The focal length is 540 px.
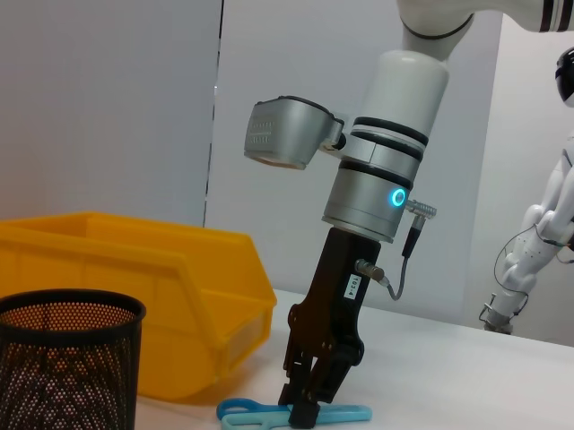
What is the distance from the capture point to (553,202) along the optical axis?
78.89 inches

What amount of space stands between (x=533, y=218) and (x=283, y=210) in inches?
63.68

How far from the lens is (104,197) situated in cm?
64.9

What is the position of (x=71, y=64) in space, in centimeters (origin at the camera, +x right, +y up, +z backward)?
(-21.8, 16.0, -57.4)

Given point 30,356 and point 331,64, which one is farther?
point 331,64

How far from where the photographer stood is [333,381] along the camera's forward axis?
1.325ft

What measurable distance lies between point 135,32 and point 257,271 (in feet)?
1.125

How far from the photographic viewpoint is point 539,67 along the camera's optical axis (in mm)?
2349

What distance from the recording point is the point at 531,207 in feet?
7.178

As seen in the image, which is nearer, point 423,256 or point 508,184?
point 423,256

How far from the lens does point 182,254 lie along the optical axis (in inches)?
15.99

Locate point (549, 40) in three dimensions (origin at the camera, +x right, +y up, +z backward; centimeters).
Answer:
(113.2, 74.9, -232.7)

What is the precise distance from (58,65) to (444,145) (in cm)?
50.4

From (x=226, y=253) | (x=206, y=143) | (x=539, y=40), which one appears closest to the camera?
(x=226, y=253)

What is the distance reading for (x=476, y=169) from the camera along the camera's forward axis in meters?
0.760

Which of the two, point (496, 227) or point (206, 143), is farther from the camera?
point (496, 227)

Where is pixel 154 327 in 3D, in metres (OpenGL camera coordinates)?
(-0.097, -0.085, -0.422)

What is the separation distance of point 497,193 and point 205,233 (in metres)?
2.170

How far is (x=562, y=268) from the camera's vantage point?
2.347 meters

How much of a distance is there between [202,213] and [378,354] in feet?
1.309

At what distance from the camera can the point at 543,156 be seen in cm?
237.9

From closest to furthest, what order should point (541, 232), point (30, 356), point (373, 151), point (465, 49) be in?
point (30, 356)
point (373, 151)
point (465, 49)
point (541, 232)

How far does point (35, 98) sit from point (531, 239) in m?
1.781
